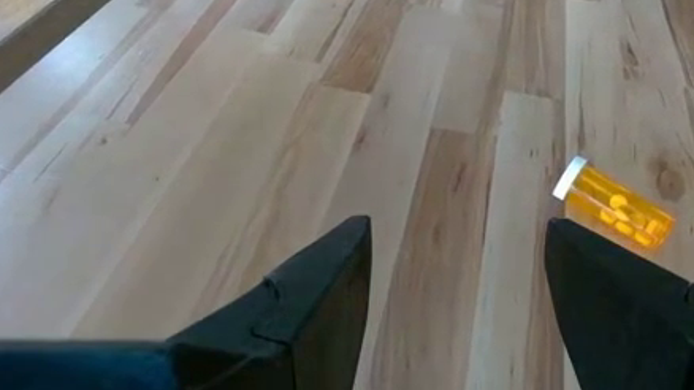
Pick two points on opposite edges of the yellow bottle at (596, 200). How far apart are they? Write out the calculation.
Physical size ~ 6.5 cm
Edge pixels: (561, 177), (661, 243)
Apparent size = sqrt((661 - 561)**2 + (243 - 177)**2) = 120 px
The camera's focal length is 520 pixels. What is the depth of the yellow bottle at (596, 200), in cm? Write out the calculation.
Distance from the camera = focal length * physical size / apparent size = 520 * 6.5 / 120 = 28.2 cm
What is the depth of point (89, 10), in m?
0.169
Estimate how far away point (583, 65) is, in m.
0.395
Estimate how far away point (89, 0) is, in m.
0.168
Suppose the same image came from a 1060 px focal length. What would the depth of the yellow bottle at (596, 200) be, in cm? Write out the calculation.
Distance from the camera = focal length * physical size / apparent size = 1060 * 6.5 / 120 = 57.4 cm
